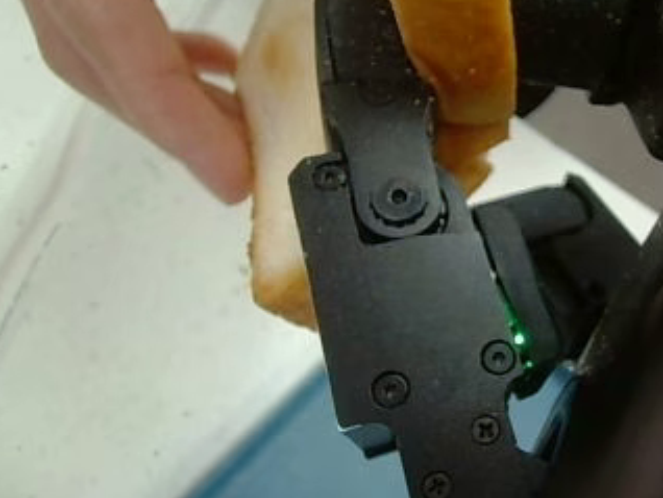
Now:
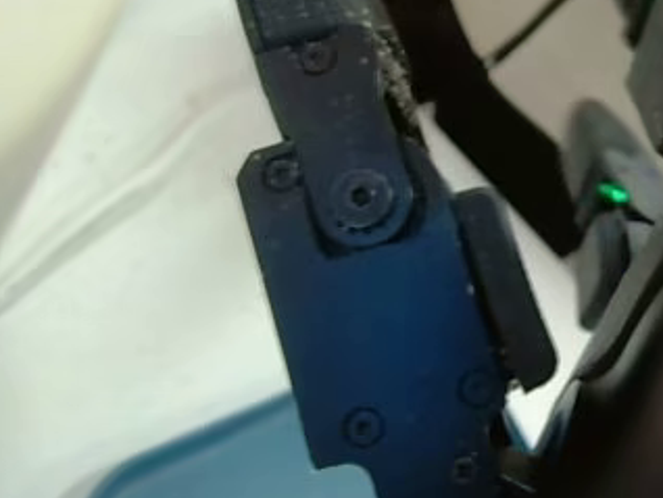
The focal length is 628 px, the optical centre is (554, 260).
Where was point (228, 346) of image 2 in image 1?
[219, 358]
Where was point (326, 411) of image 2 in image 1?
on the gripper
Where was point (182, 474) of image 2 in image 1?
out of view
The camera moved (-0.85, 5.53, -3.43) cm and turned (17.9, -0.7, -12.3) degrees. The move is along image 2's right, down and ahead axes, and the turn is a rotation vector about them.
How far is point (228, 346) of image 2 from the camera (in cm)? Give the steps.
In image 1: (219, 358)
Lens distortion: small
Corrected for the turn = (219, 358) rotated by (-17.9, 0.7, 12.3) degrees = (165, 490)
Disparity in y = 490 − 346 = 144 px
Pixels from centre = 490 − 260 = 230 px
Depth = (focal length × move down − pixels from centre × move ahead) ÷ disparity = (628 × 5.53 − 230 × (-3.43)) ÷ 144 = (3472.84 − (-788.9)) ÷ 144 = 4261.74 ÷ 144 = 29.6 cm
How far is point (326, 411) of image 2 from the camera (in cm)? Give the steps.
In image 1: it moves with the camera, so can't triangulate
Depth ≈ 6.8 cm
